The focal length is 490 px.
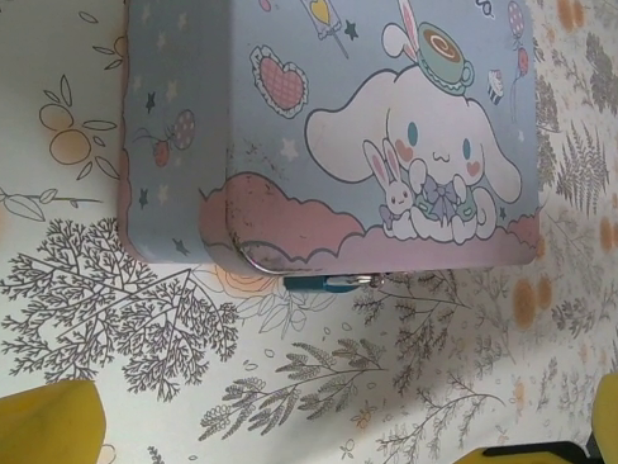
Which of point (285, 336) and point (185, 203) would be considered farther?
point (285, 336)

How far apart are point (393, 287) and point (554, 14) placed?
0.353m

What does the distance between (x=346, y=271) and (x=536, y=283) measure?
1.016 feet

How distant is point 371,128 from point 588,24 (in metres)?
0.507

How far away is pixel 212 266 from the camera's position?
0.649ft

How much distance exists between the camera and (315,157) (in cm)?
13.6

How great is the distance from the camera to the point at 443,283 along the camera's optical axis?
305mm

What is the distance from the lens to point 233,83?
120 millimetres

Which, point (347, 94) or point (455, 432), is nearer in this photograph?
point (347, 94)

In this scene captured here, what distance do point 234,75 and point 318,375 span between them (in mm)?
156

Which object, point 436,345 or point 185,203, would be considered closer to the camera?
point 185,203

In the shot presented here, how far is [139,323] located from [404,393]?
0.159m

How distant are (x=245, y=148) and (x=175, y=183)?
0.030m

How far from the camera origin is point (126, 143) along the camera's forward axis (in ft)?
0.558

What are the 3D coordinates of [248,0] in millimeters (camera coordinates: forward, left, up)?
(123, 15, 58)

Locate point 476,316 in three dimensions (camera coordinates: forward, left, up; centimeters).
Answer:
(33.0, -11.4, -5.7)

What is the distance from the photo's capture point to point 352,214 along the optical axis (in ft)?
0.475

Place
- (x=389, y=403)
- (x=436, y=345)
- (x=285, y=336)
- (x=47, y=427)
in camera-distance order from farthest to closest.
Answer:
(x=436, y=345), (x=389, y=403), (x=285, y=336), (x=47, y=427)

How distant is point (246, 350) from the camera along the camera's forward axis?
207 millimetres

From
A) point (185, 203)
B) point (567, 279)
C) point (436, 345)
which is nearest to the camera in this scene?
point (185, 203)

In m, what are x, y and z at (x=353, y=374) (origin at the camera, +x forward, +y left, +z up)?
(0.248, -0.023, -0.071)

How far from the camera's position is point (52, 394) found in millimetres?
86

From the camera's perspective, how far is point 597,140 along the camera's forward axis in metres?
0.515
